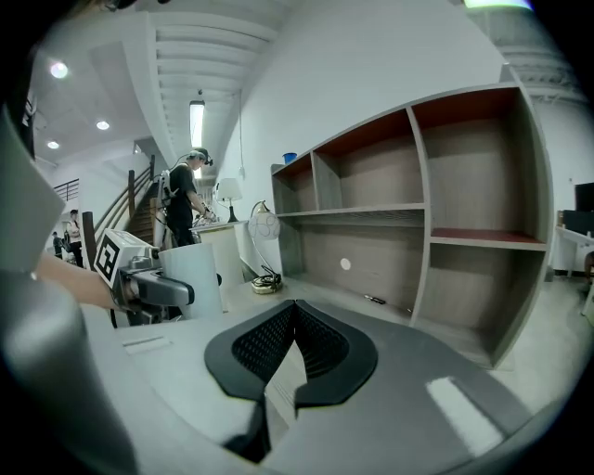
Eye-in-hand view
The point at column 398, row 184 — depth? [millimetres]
344 mm
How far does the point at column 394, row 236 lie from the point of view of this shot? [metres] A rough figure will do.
0.38 m
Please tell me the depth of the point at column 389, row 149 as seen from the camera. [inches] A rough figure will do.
13 in
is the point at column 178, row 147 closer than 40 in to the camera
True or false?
false
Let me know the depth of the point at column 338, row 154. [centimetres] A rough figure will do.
46 cm
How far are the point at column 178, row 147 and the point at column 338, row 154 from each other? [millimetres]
3620 mm
